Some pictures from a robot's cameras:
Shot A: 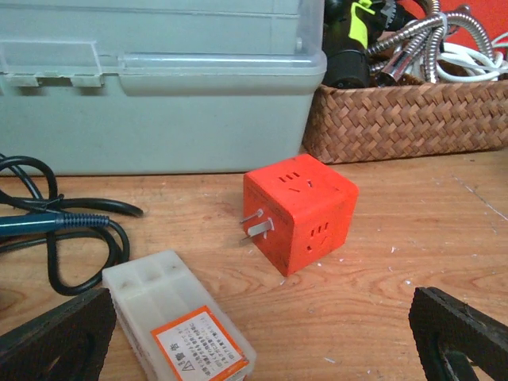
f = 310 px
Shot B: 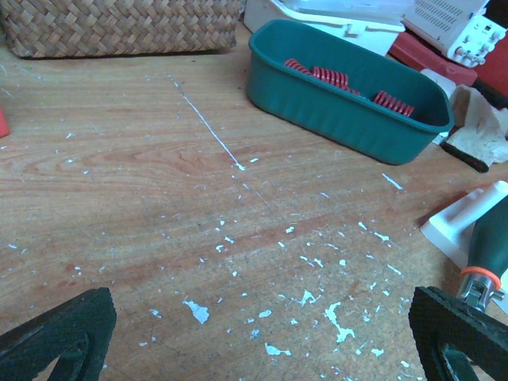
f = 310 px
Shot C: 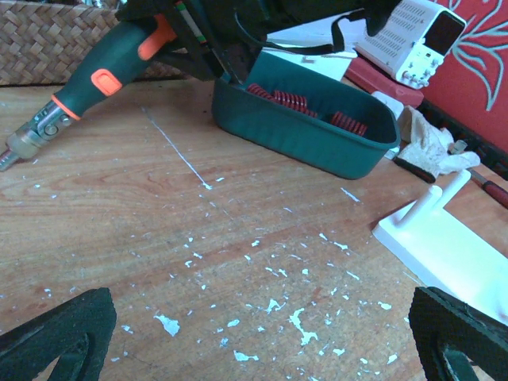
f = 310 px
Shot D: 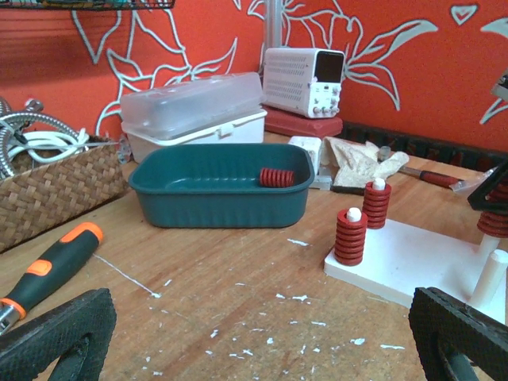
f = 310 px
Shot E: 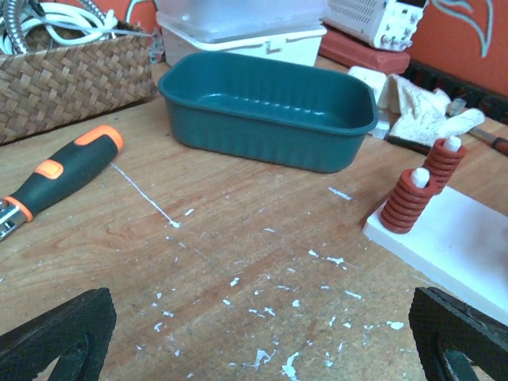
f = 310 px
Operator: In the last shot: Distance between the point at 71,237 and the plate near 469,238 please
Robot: ~0.35 meters
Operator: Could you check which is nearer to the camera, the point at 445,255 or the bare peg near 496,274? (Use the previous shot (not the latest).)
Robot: the bare peg near 496,274
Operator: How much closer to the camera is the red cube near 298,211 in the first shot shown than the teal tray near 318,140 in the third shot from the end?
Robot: 0.17 meters
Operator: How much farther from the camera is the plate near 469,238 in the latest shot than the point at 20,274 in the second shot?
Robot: 0.10 meters
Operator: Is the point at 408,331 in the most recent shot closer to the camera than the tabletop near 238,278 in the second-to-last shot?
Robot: yes
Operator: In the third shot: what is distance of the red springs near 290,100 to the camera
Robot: ~0.45 meters
